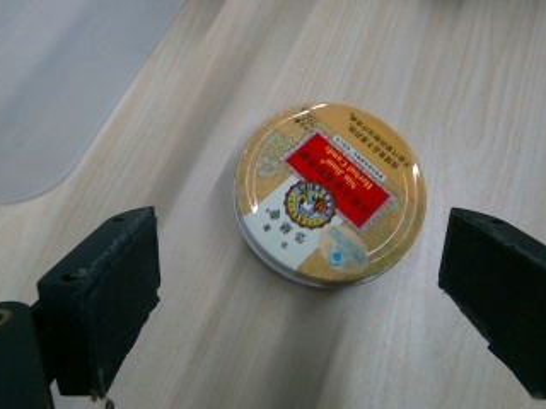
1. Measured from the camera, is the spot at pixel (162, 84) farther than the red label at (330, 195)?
Yes.
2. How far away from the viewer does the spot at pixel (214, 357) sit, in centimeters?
13.3 cm.
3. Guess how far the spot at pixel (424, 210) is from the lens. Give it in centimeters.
13.5 cm.
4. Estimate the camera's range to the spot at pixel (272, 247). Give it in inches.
4.9 in.
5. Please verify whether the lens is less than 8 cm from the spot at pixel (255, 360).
No.
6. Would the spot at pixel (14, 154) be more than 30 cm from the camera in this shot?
No.
